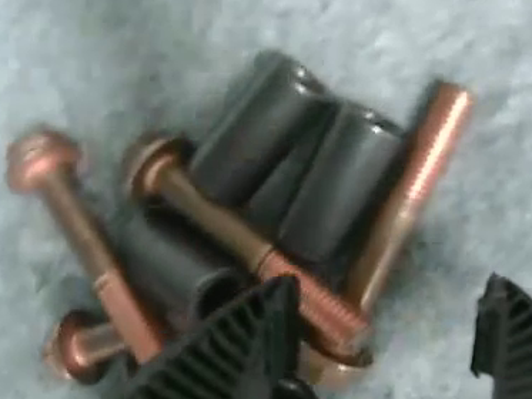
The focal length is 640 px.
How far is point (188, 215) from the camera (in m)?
0.159
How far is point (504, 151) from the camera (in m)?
0.140
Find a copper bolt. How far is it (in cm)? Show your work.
Position in the image: (153, 167)
Opposite edges: (133, 149), (351, 352)
Size in the image = sqrt((351 - 133)^2 + (352 - 149)^2) = 298 px
True size: about 7.4 cm
Depth = focal length * true size / size in the image = 640 * 7.4 / 298 = 15.9 cm
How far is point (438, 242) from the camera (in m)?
0.147
